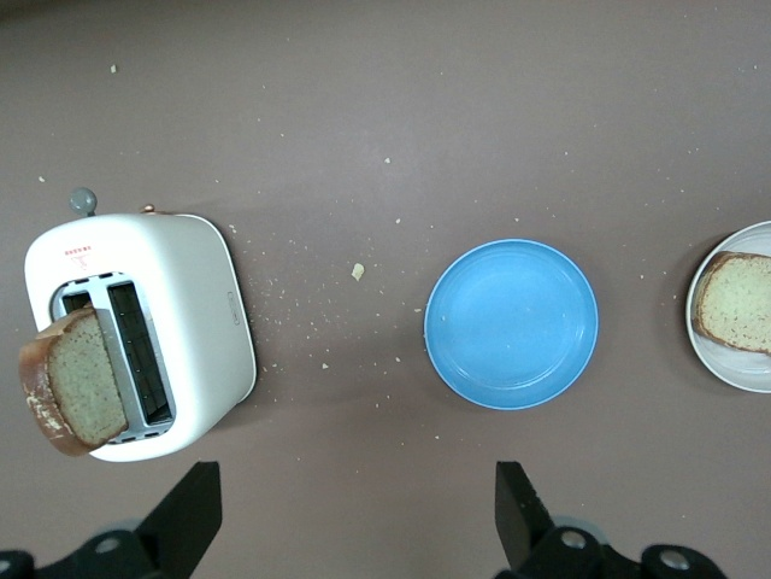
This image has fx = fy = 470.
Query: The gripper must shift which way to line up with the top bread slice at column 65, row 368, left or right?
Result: left
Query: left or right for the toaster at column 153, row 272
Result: left
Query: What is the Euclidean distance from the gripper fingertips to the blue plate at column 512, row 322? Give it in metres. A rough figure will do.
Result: 0.42 m
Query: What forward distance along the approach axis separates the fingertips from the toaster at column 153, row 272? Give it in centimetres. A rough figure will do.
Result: 24 cm
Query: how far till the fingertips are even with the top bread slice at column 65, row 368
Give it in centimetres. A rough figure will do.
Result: 19 cm
